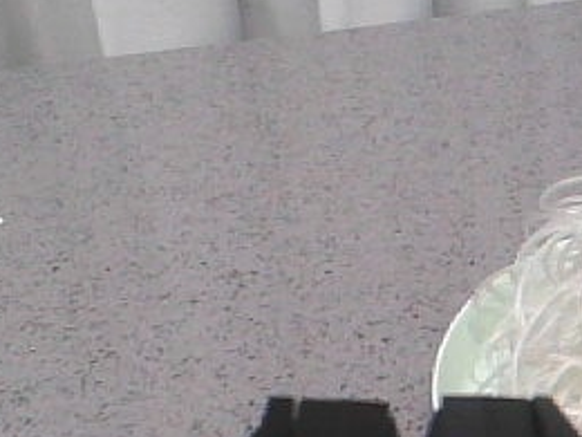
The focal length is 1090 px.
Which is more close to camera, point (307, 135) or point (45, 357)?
Point (45, 357).
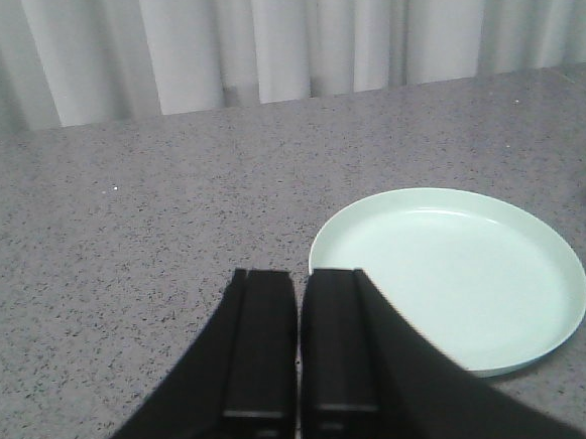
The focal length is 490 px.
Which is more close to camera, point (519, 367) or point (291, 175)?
Point (519, 367).
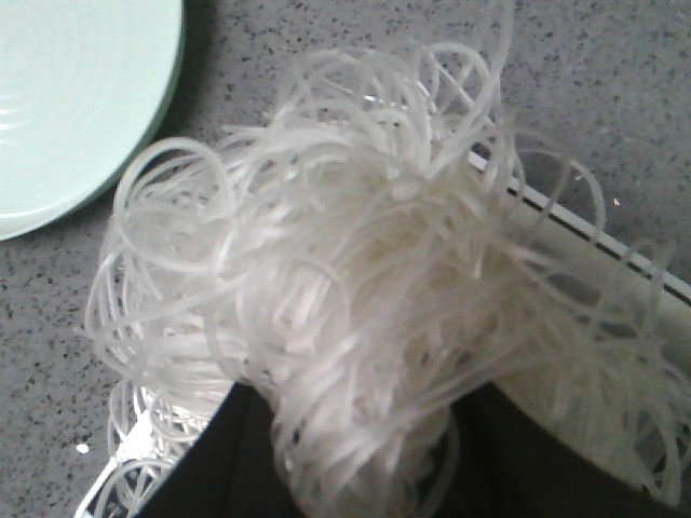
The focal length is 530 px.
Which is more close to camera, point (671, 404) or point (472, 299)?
Point (472, 299).
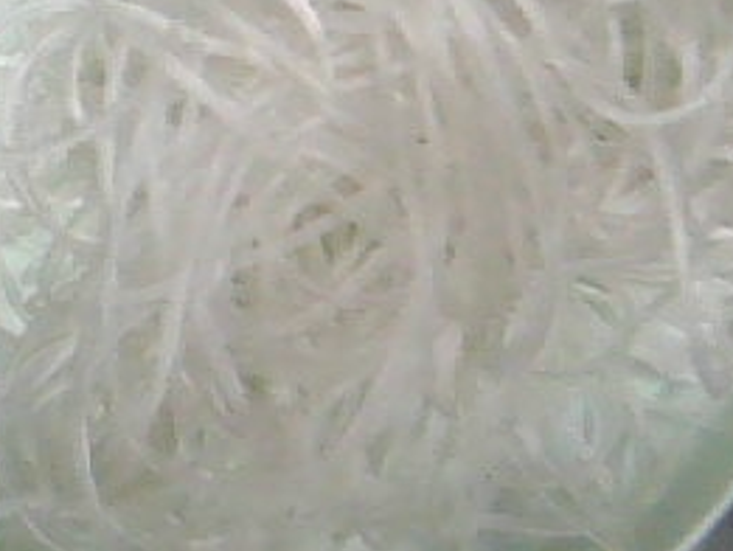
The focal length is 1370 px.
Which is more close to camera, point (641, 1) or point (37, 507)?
Point (641, 1).
